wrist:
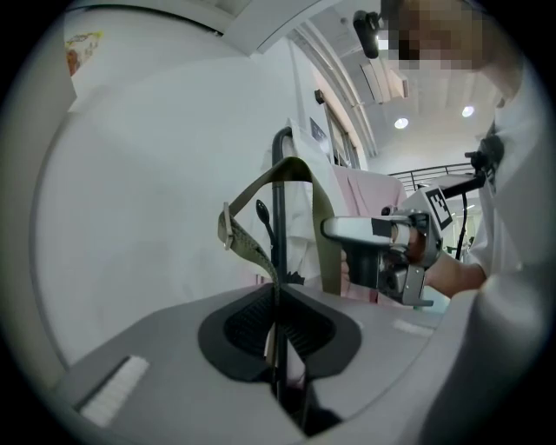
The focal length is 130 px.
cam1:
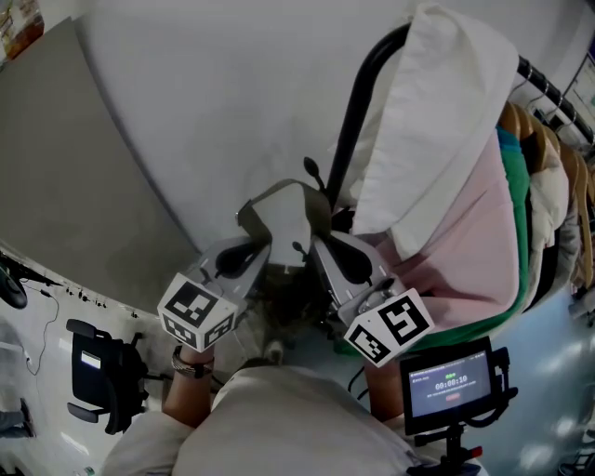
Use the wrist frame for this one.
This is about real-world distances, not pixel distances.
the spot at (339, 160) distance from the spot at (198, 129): 233 cm.
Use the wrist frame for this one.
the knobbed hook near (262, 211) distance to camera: 20 cm.
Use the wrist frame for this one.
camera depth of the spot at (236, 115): 41 cm.
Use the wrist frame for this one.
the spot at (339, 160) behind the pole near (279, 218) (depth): 183 cm.
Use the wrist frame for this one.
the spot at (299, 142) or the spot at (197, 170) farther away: The spot at (197, 170).
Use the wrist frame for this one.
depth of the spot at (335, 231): 14 cm.
